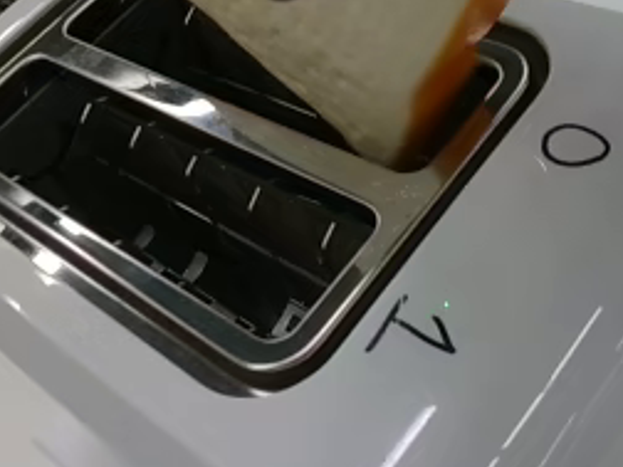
Query: distance camera point x=552, y=144
Report lengths in inches. A rough figure will do.
Result: about 6 inches
Query: From the camera, how far is point x=606, y=164, in inches? A rough figure will do.
Result: about 6 inches
Query: Point x=446, y=208 from point x=552, y=144, distance, in inches? A rough figure will do.
Result: about 1 inch
Query: Estimate the camera's range to point x=601, y=11. Report lengths in inches. A rough figure will do.
Result: about 7 inches
